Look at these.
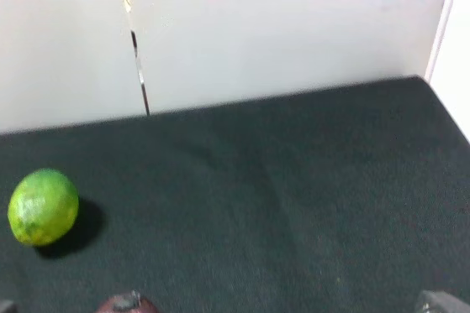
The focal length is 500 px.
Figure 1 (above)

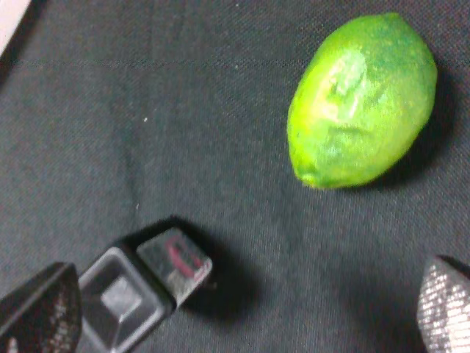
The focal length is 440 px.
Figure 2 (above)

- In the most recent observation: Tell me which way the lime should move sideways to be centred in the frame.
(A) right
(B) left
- B
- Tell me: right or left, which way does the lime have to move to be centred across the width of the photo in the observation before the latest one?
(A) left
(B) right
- B
